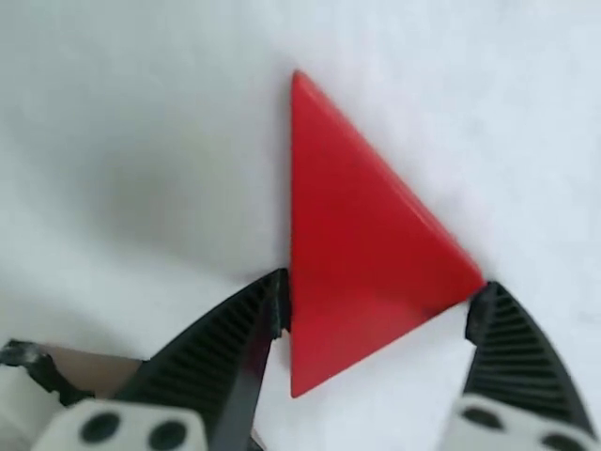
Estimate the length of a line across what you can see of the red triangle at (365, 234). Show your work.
True size ~ 4.0 cm
Edges: (292, 234), (448, 234)
Size in the image = 448 - 292 = 156 px
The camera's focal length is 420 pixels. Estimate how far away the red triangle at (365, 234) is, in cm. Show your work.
Depth = focal length * true size / size in the image = 420 * 4.0 / 156 = 10.8 cm
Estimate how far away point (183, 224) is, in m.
0.116
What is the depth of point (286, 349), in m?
0.138
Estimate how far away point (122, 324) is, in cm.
13.6
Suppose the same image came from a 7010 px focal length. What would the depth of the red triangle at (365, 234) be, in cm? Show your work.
Depth = focal length * true size / size in the image = 7010 * 4.0 / 156 = 179.7 cm
